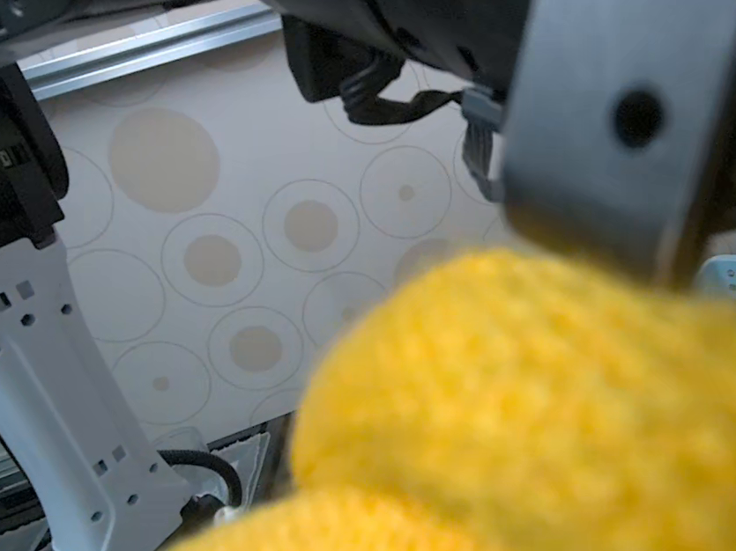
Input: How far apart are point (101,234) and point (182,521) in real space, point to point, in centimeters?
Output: About 37.3 cm.
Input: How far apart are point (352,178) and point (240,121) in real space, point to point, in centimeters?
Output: About 12.5 cm.
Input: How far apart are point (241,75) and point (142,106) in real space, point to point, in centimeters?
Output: About 10.1 cm.
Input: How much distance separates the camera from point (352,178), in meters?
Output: About 0.686 m.
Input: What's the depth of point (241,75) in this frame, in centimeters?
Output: About 65.5 cm.
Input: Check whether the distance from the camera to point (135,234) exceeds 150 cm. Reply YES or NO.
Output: NO.
